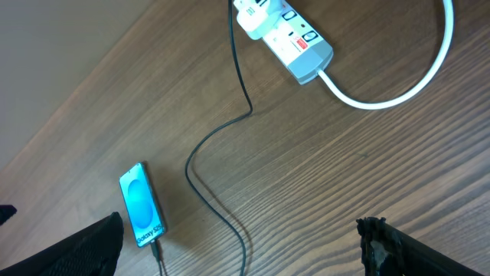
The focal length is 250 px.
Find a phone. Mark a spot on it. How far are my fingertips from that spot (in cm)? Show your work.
Where the fingertips would meet: at (242, 228), depth: about 9.5 cm
Phone: at (142, 206), depth: about 45.6 cm
Ahead = object depth - fingertip depth = 45.6 - 9.5 = 36.1 cm
Right of the fingertips: about -18.5 cm
Down from the fingertips: about 9.3 cm
Distance = sqrt(ahead^2 + right^2 + down^2) = sqrt(36.1^2 + (-18.5)^2 + 9.3^2) = 41.6 cm
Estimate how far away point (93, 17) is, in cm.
54.6
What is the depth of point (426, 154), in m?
0.29
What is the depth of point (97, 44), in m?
0.60
